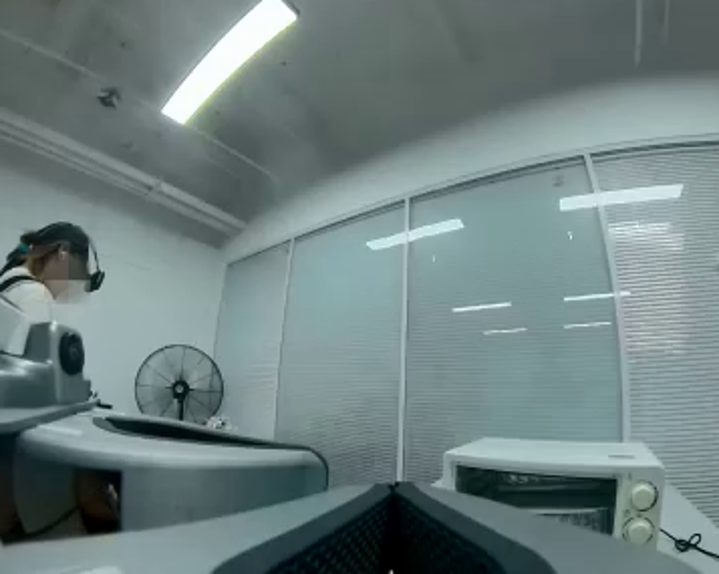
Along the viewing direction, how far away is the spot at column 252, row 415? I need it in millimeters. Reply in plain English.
Looking through the camera, the spot at column 252, row 415 is about 2268 mm away.

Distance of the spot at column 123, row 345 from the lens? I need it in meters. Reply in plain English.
The spot at column 123, row 345 sits 2.320 m from the camera.

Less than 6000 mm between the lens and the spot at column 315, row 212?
yes

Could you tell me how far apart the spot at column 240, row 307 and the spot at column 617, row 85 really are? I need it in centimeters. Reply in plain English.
distance from the spot at column 240, row 307 to the spot at column 617, row 85 is roughly 329.7 cm

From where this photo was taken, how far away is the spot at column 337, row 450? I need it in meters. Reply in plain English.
From the viewpoint of this photo, the spot at column 337, row 450 is 1.688 m away.

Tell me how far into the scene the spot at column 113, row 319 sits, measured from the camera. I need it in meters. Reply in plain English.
The range from the camera to the spot at column 113, row 319 is 2.307 m.

